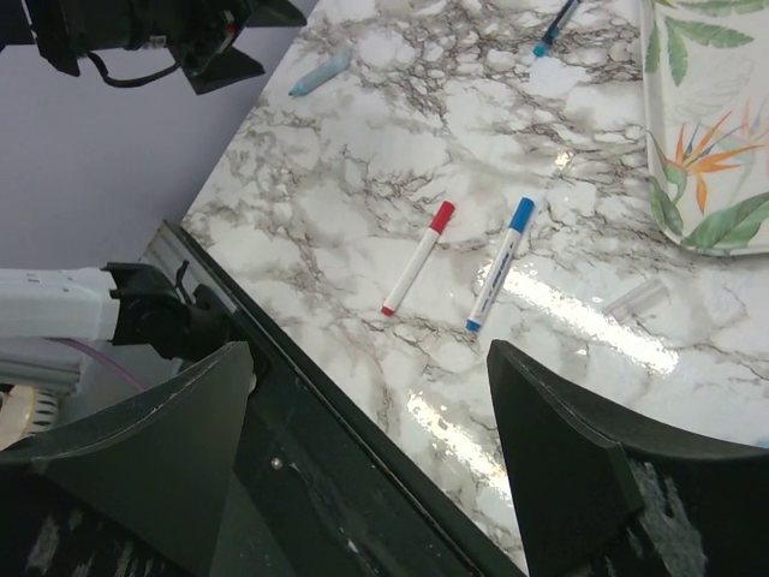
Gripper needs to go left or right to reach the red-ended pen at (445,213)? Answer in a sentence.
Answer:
I'd say right.
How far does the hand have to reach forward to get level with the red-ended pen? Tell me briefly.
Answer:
26.5 centimeters from the fingertips.
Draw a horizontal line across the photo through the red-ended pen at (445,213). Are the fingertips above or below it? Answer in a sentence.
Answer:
In the photo, the fingertips are below the red-ended pen at (445,213).
